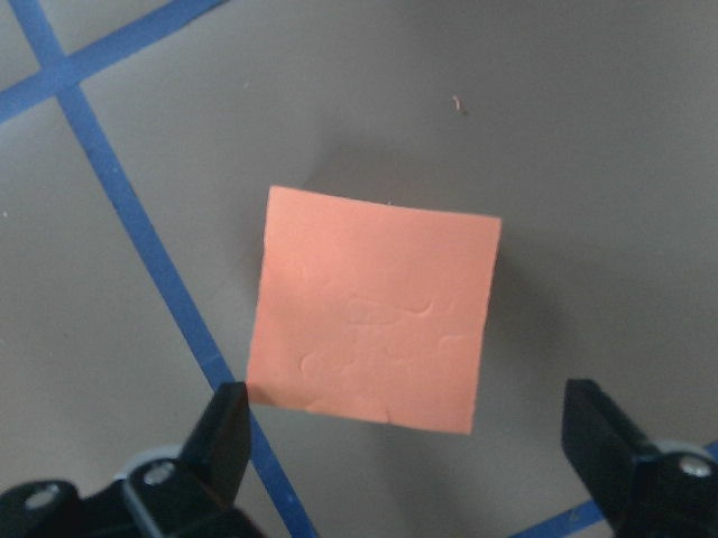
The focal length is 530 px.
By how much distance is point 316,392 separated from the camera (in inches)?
5.62

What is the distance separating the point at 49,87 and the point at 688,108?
0.23 metres

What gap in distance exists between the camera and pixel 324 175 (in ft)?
0.64

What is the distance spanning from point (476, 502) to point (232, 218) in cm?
14.8

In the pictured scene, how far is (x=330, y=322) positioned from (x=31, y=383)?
14.2cm

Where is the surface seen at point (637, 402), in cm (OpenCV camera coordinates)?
(10.6, 5.3, 20.5)

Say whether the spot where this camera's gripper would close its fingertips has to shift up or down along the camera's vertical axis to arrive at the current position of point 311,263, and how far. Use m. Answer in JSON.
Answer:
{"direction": "up", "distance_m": 0.039}

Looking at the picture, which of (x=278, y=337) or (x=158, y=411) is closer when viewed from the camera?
(x=278, y=337)

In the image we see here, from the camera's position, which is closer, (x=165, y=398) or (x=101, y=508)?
(x=101, y=508)

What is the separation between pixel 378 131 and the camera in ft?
0.64

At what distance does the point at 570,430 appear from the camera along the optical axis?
0.14 meters

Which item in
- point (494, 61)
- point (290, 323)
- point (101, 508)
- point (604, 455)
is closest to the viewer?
point (101, 508)

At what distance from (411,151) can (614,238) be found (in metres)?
0.08

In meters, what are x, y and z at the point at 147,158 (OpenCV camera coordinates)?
(-0.082, -0.040, 0.195)

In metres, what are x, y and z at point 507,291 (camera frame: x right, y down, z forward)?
(0.053, 0.010, 0.201)

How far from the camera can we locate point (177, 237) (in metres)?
0.20

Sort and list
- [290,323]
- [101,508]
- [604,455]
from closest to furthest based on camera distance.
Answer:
[101,508]
[604,455]
[290,323]

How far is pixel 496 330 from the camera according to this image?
0.20 m

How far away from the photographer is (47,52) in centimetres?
19.1

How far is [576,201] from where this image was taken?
0.20 metres

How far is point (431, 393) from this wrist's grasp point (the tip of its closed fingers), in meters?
0.02

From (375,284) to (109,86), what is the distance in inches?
5.17

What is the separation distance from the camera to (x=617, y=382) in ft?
0.67

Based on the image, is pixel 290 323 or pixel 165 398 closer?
pixel 290 323

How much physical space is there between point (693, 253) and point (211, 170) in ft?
0.60

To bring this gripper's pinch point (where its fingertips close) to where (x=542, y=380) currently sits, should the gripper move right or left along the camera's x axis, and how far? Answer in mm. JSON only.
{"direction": "right", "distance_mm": 56}

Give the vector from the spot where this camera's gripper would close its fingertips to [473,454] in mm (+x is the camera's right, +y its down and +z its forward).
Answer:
(31, 36, 49)
